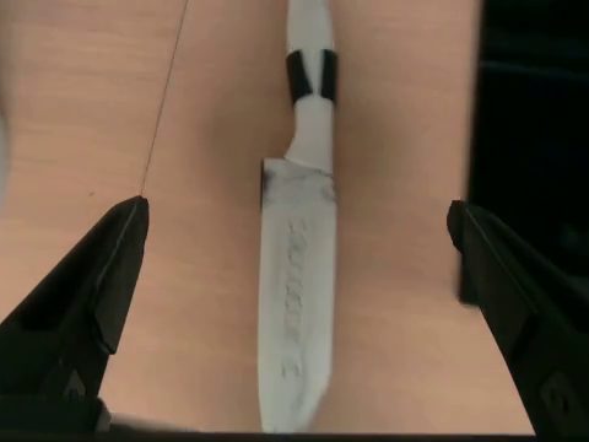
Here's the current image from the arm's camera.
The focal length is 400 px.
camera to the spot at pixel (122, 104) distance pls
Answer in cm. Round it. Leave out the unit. 29
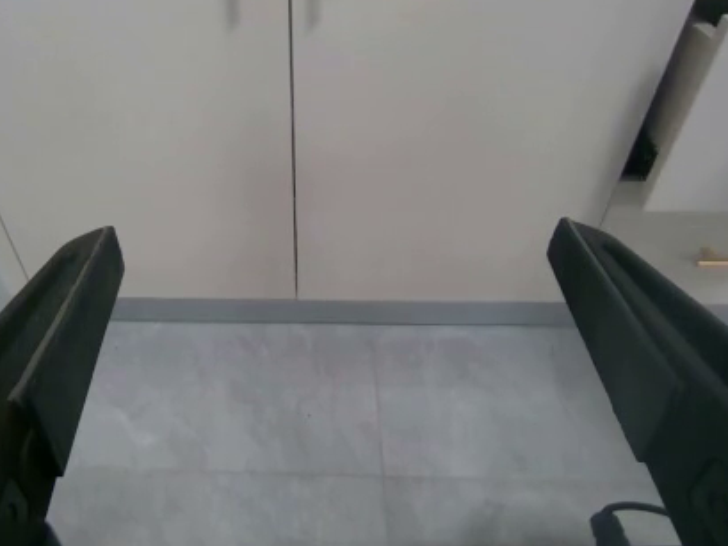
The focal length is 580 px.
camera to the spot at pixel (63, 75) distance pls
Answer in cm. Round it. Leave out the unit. 56
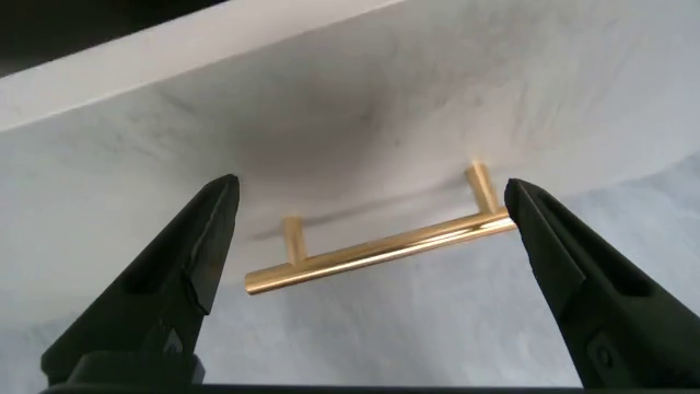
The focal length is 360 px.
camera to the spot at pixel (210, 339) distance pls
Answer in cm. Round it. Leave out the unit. 59
